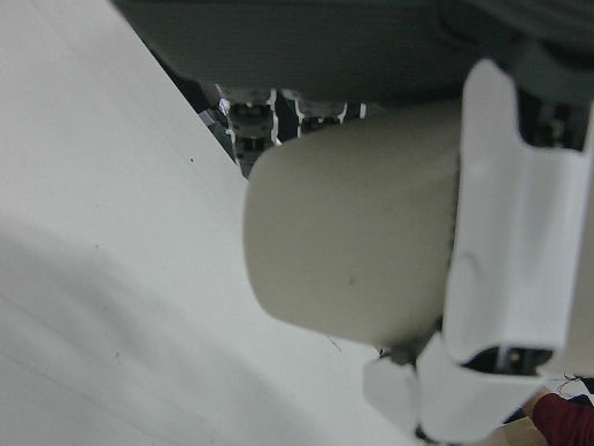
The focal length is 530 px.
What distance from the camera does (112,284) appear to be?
0.322m

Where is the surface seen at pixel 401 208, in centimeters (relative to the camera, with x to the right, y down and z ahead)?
(2.0, -0.3, 10.1)

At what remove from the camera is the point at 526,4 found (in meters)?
0.061

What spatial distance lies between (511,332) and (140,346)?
0.917 ft

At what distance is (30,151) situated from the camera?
0.306 metres

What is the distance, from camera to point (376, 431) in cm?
75.4

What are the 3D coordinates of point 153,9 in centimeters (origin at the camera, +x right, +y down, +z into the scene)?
(-2.1, -3.2, 8.1)

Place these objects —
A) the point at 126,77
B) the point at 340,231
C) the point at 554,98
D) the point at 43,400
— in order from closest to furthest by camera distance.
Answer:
the point at 554,98 < the point at 340,231 < the point at 43,400 < the point at 126,77

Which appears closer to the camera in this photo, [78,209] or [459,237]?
[459,237]

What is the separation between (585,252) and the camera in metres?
0.088

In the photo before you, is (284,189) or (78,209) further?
(78,209)

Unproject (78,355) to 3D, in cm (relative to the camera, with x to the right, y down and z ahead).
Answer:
(-10.9, 6.6, 27.0)

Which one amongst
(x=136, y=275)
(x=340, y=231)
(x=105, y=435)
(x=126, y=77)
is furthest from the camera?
(x=126, y=77)

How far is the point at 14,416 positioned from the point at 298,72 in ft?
0.664

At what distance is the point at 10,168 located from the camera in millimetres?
284

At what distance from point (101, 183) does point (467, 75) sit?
0.312 metres

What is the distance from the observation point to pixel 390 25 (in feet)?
0.262

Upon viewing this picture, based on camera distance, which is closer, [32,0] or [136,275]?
[136,275]

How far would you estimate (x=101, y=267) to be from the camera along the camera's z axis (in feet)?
1.050

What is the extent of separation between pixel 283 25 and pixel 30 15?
35.3 centimetres

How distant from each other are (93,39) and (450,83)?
416mm

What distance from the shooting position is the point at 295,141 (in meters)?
0.122

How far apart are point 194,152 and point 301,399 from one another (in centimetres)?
27.2
